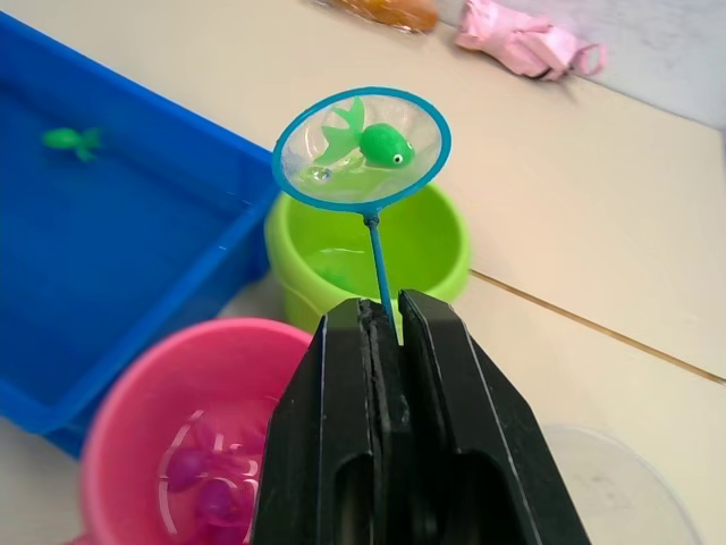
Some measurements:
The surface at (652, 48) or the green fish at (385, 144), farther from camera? surface at (652, 48)
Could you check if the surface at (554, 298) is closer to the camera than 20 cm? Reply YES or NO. NO
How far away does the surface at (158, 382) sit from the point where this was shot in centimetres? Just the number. 17.6
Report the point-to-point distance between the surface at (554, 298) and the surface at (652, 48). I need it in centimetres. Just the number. 40.0
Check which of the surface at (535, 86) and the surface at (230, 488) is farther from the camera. surface at (535, 86)
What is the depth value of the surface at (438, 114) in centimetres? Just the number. 19.1
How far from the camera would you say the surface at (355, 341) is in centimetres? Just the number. 6.9
